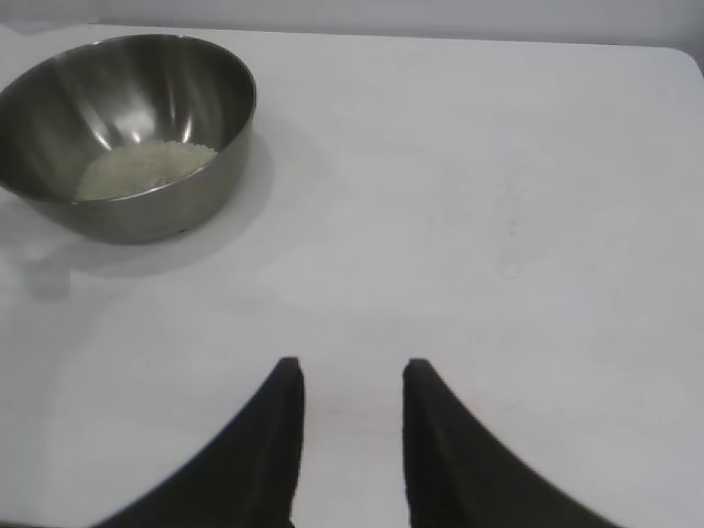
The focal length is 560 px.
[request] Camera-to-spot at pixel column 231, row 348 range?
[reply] 29.7 centimetres.
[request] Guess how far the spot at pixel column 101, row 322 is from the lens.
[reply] 30.9 centimetres.
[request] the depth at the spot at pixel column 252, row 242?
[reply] 34.5 centimetres.
